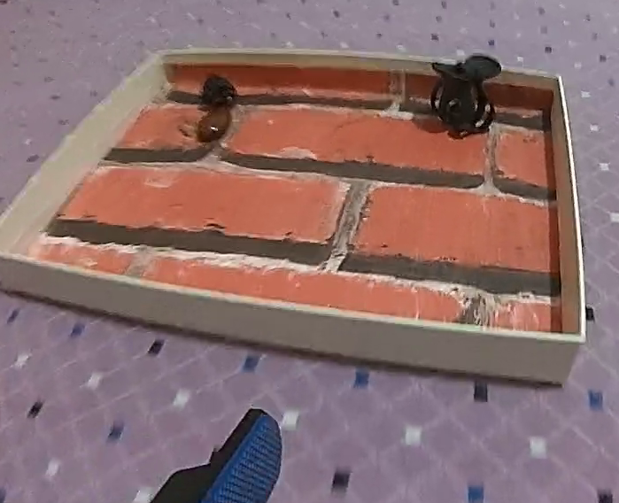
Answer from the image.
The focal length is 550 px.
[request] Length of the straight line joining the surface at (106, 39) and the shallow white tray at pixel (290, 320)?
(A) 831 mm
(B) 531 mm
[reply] B
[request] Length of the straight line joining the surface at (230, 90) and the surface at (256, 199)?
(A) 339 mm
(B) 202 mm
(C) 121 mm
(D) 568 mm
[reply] C
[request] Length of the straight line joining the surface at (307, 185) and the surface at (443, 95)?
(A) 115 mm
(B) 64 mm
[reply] A
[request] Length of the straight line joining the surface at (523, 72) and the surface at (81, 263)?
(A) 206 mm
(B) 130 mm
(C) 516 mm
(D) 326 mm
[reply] D
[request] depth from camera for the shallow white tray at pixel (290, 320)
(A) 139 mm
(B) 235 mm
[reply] B
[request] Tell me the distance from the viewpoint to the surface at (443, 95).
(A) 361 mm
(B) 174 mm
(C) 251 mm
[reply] A
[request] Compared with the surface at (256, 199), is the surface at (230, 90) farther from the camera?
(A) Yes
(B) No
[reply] A
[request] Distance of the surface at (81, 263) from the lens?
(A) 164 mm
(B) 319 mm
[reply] B
